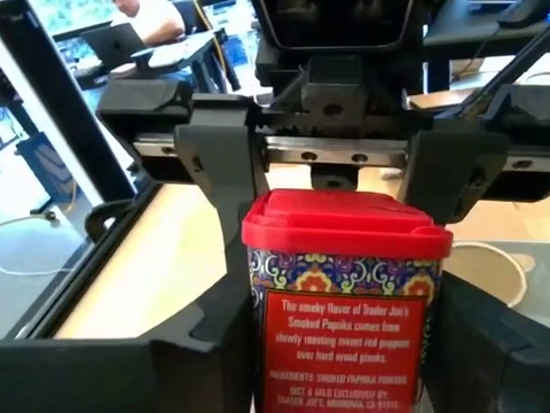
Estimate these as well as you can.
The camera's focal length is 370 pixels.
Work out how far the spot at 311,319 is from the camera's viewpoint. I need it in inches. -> It's about 3.0 in away.
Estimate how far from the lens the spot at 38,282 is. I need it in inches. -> About 79.2 in from the camera.
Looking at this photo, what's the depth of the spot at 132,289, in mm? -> Roughly 458 mm from the viewpoint.
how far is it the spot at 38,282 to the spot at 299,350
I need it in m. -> Best guess: 2.342 m.
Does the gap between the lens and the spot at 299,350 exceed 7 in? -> No.
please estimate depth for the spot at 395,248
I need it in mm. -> It's roughly 73 mm from the lens.
